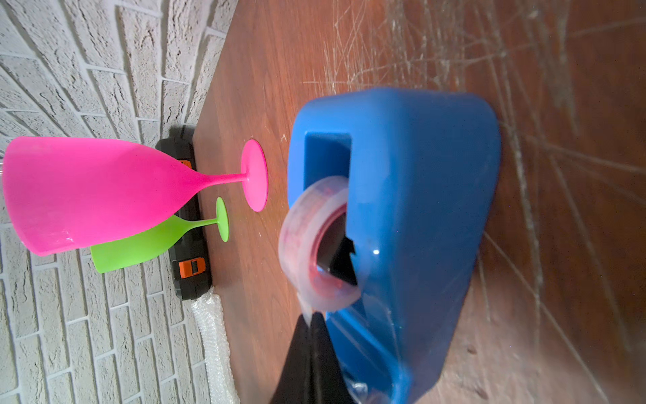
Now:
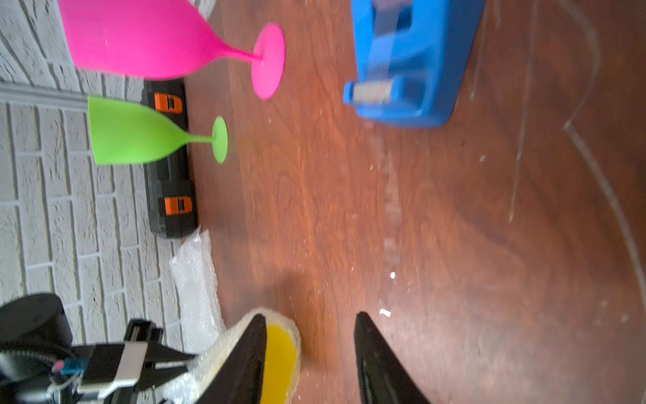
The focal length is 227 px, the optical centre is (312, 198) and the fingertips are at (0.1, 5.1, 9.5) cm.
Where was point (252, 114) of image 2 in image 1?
[246, 220]
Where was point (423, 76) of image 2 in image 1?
[390, 391]
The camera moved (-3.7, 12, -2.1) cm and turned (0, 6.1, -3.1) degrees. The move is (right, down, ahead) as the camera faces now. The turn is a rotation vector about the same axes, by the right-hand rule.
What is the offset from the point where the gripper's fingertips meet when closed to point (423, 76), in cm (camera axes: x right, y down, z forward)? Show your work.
In image 1: (390, 391)
Lens distortion: small
Without the rotation = (390, 391) rotated by (0, -6.1, 3.1) degrees = (354, 389)
Shift in y = 389 − 76 = 313 px
Pixels from centre = 389 − 198 = 191 px
Depth = (focal length × move down − pixels from centre × move ahead) / shift = (227 × 12 − 191 × (-2.1)) / 313 = (2724 − (-401.1)) / 313 = 3125.1 / 313 = 10.0 cm
Right of the camera ≈ 4.9 cm
Down from the camera ≈ -5.0 cm
From the fingertips = (right, down, depth) − fingertips = (4.9, -5.0, 10.0) − (0.1, 5.1, 9.5) = (4.8, -10.1, 0.5) cm
Would the fingertips close on that exact spot? no
